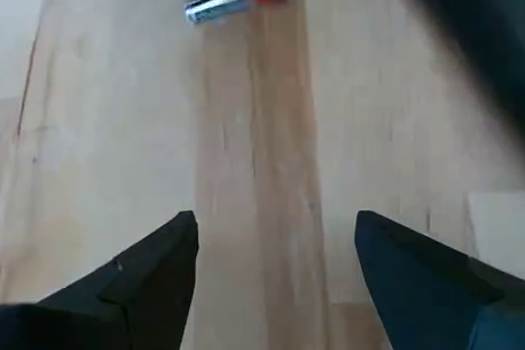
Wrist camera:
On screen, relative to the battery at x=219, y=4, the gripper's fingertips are lower.
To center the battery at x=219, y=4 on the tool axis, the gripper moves 2.3 cm to the left and 6.5 cm up.
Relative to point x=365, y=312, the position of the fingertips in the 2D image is higher.
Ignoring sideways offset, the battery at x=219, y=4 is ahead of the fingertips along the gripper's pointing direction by 8.0 cm.
